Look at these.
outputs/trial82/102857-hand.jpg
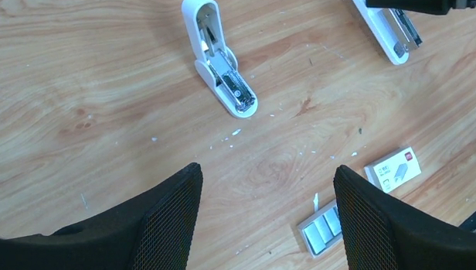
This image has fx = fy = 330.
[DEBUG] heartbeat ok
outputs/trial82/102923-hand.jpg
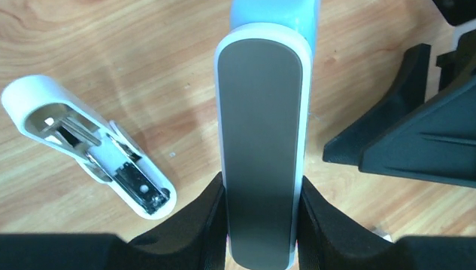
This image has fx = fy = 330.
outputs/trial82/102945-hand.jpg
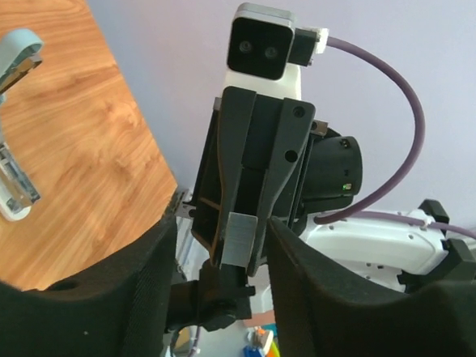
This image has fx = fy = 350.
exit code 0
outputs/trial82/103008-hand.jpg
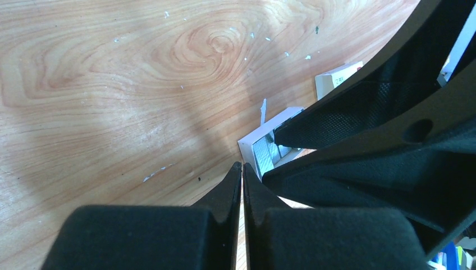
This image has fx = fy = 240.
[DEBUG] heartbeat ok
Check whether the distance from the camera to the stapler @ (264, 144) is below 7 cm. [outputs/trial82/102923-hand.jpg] no
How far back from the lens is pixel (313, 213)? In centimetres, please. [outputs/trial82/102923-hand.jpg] 9.8 cm
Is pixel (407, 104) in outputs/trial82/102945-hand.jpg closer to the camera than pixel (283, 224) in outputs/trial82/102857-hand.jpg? no
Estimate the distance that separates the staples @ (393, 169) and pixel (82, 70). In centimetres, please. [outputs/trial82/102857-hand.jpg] 29.6 cm
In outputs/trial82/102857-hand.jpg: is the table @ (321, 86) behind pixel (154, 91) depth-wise yes
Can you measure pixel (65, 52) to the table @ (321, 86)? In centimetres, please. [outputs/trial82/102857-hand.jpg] 22.7 cm
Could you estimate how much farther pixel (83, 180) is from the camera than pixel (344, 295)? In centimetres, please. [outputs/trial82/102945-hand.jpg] 37.3 cm
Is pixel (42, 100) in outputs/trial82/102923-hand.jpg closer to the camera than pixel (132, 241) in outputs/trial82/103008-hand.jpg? no
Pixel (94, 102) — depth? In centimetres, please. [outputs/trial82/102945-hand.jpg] 51.3 cm
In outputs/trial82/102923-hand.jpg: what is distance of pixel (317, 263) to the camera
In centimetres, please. 8.9 cm
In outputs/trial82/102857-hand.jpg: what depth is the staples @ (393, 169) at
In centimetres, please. 32.4 cm
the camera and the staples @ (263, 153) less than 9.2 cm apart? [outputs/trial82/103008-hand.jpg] no
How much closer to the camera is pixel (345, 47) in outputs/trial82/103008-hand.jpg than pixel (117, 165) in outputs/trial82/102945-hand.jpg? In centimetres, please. 29.7 cm
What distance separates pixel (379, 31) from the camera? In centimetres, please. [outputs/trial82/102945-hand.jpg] 61.2 cm
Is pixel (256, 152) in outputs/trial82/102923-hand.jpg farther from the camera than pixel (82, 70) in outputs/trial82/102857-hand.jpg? no
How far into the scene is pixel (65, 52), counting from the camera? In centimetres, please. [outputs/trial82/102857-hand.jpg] 26.9 cm
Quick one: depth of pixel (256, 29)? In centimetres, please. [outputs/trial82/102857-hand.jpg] 31.5 cm
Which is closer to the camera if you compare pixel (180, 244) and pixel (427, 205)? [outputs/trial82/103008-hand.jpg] pixel (180, 244)
